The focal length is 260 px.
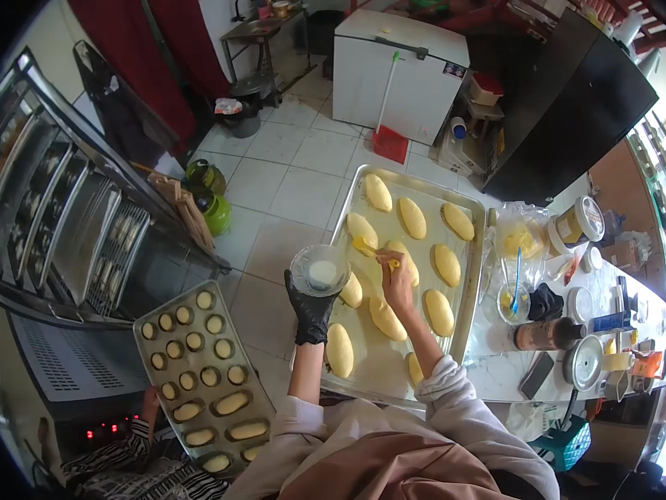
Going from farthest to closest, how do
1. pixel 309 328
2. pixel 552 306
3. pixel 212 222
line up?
pixel 212 222 → pixel 552 306 → pixel 309 328

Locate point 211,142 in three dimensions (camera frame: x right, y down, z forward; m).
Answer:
(-0.941, -0.820, 1.682)

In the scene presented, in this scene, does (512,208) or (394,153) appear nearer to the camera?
(512,208)

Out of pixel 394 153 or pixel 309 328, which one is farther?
pixel 394 153

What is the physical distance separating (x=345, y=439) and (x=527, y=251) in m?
0.662

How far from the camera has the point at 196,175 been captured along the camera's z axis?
1458 mm

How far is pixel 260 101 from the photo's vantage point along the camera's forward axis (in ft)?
5.194

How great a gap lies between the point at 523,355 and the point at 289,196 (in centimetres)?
151.3

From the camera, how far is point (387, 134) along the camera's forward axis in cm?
167.8

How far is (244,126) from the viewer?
171.7 centimetres

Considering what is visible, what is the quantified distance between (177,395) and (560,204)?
107.95 inches

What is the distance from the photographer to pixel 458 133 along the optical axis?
4.816 feet

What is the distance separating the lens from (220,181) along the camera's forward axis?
1.465 metres

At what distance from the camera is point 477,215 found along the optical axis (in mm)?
662

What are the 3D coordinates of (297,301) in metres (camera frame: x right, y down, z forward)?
(-0.068, 0.098, 0.483)

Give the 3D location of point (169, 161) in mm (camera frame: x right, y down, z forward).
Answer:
(-1076, -575, 1358)

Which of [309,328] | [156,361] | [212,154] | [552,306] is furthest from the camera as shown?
[212,154]

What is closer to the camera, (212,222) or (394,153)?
(212,222)

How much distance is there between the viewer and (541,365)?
109.0 cm

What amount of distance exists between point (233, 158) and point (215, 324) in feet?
4.489

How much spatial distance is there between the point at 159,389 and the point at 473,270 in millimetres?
1017

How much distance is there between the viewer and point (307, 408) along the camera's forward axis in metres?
0.378

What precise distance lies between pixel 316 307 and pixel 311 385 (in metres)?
0.149
